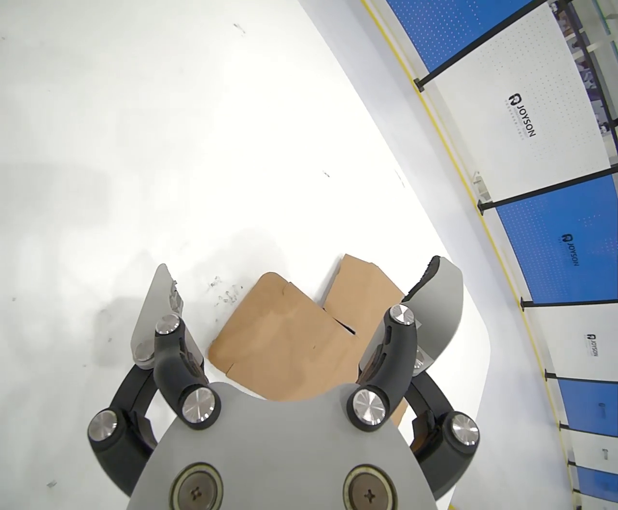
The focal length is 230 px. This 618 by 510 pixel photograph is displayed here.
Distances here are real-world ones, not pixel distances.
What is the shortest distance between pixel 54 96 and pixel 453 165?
2805 millimetres

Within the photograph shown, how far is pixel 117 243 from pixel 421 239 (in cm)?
35.4

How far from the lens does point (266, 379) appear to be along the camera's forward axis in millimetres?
177

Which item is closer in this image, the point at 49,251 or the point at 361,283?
the point at 49,251

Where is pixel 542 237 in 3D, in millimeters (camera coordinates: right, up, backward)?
(2531, 153, -2155)

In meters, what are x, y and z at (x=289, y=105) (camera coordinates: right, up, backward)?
(-0.005, 0.159, -0.248)

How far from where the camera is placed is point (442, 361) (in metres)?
0.31

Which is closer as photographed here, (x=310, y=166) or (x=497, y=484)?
(x=310, y=166)

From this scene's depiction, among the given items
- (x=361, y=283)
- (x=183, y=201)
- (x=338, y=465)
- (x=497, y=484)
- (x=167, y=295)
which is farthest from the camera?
(x=497, y=484)

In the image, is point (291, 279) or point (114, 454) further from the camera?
point (291, 279)

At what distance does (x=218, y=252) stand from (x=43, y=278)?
3.85 inches

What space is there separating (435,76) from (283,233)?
2.70 meters

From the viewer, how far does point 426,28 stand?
1827 mm

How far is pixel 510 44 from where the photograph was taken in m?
1.51

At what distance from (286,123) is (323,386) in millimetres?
256

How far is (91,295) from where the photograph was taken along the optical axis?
13.6 centimetres

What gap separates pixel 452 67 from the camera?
1.86 m

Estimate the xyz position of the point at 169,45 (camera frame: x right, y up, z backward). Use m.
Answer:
(-0.106, 0.178, -0.189)

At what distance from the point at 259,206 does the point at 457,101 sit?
2697mm

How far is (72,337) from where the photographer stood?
12.7cm

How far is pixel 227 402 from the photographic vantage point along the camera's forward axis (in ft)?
0.20

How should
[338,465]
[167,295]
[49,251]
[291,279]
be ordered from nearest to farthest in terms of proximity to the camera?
1. [338,465]
2. [167,295]
3. [49,251]
4. [291,279]

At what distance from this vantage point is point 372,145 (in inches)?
12.39
